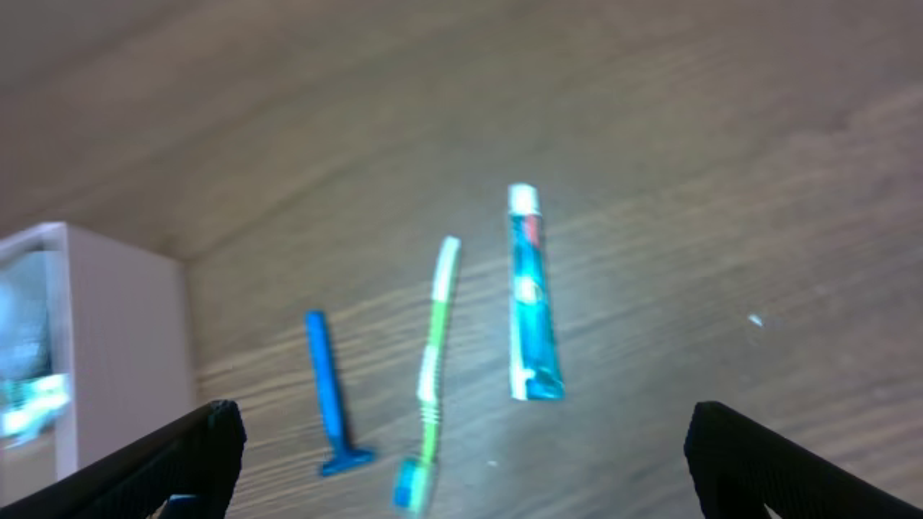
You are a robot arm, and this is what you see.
<question>Is the green toothbrush rightward of where the gripper currently is? Reply YES or NO.</question>
<answer>NO.</answer>
